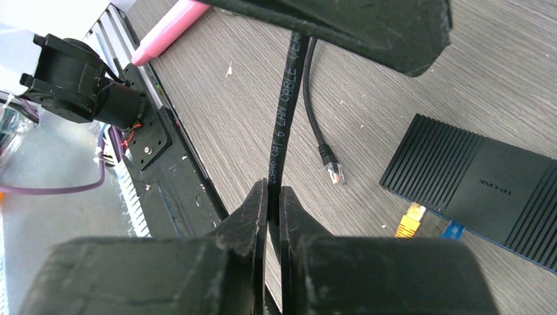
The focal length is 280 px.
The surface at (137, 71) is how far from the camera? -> 471 mm
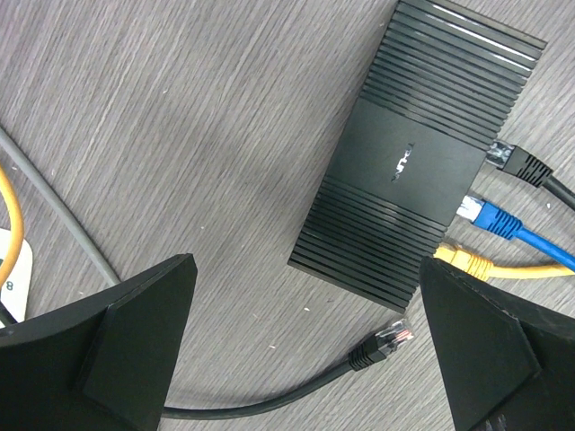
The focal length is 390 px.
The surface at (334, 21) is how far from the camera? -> 192 mm
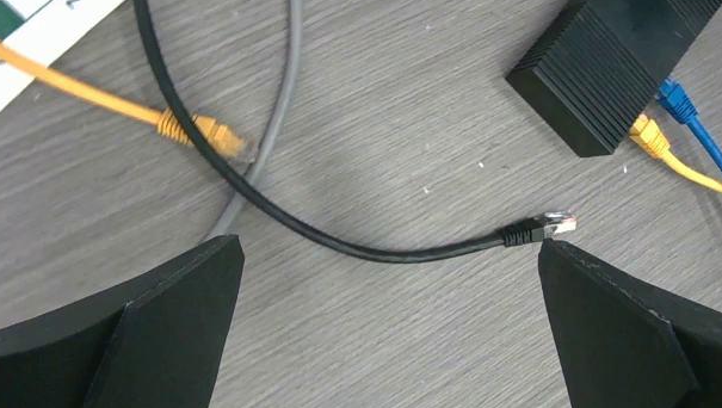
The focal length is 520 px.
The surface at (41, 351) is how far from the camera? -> 72 mm
